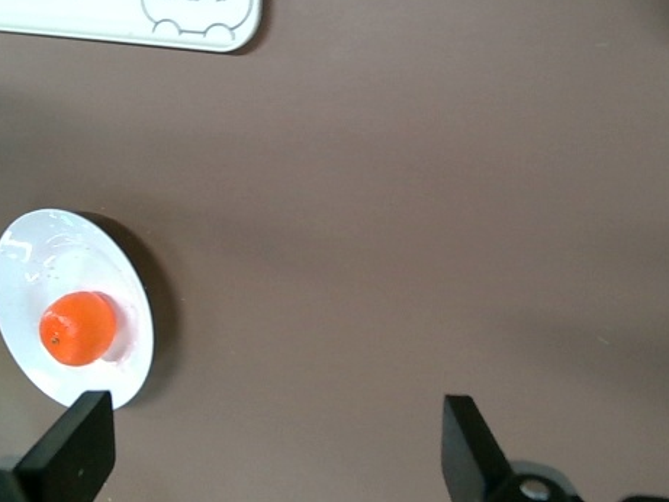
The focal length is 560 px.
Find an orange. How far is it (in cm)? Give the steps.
Location: (79, 324)
Edges: (77, 292), (77, 364)
Size in pixels = 364 - 292 = 72 px
Physical size: about 7.2 cm
Distance = focal length * physical size / size in pixels = 560 * 7.2 / 72 = 56.0 cm
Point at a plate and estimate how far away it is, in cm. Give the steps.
Location: (52, 253)
Edges: (28, 214), (116, 407)
Size in pixels = sqrt((116 - 28)^2 + (407 - 214)^2) = 212 px
Physical size: about 22.1 cm
Distance = focal length * physical size / size in pixels = 560 * 22.1 / 212 = 58.4 cm
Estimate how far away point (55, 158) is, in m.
0.598
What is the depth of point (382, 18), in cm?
43.6
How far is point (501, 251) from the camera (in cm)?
43.4
